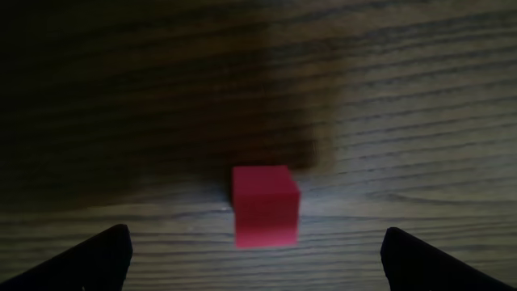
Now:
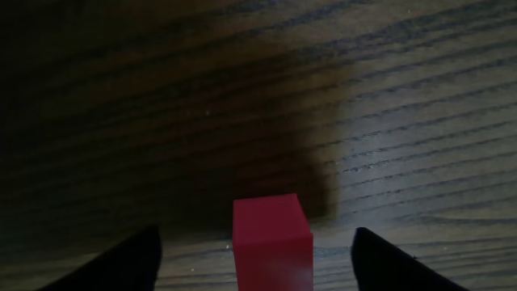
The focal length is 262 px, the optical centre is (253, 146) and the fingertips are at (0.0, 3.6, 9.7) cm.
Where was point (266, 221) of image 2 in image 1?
[262, 180]
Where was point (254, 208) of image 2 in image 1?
[250, 172]
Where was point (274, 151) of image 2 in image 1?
[270, 126]
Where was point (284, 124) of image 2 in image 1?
[281, 103]
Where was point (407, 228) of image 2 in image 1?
[376, 203]
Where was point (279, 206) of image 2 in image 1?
[272, 172]
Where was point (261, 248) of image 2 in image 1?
[258, 198]
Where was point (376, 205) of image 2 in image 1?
[352, 181]
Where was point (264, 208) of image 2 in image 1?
[259, 172]
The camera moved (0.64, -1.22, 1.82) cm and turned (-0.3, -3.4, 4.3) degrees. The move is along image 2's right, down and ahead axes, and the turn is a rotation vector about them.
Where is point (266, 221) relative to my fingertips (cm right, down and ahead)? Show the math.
Same point in image 1: (262, 180)
Lens distortion: small
Without the rotation = (262, 180) rotated by (0.3, 3.4, -4.3) degrees = (280, 177)
Parallax in y = 177 - 221 = -44 px
Pixels from centre = 177 - 146 = 31 px
Depth = (focal length * move down - pixels from centre * move ahead) / parallax = (262 * (-1.22) - 31 * 1.82) / (-44) = (-319.64 - 56.42) / (-44) = -376.06 / (-44) = 8.5 cm
Right of the camera = (x - centre x) * depth / focal length = (266 - 253) * 8.5 / 262 = 0.4 cm
Down from the camera = (y - centre y) * depth / focal length = (221 - 146) * 8.5 / 262 = 2.4 cm
From the fingertips = (right, down, depth) - fingertips = (0.4, 2.4, 8.5) - (0.0, 3.6, 9.7) = (0.4, -1.2, -1.2) cm
Between the fingers? maybe
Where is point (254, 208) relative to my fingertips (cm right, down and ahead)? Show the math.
Same point in image 1: (250, 172)
Lens distortion: small
Without the rotation = (250, 172) rotated by (0.3, 3.4, -4.3) degrees = (267, 170)
Parallax in y = 170 - 208 = -38 px
Pixels from centre = 170 - 146 = 24 px
Depth = (focal length * move down - pixels from centre * move ahead) / parallax = (262 * (-1.22) - 24 * 1.82) / (-38) = (-319.64 - 43.68) / (-38) = -363.32 / (-38) = 9.6 cm
Right of the camera = (x - centre x) * depth / focal length = (254 - 253) * 9.6 / 262 = 0.0 cm
Down from the camera = (y - centre y) * depth / focal length = (208 - 146) * 9.6 / 262 = 2.3 cm
From the fingertips = (right, down, depth) - fingertips = (0.0, 2.3, 9.6) - (0.0, 3.6, 9.7) = (0.0, -1.3, -0.1) cm
Between the fingers? maybe
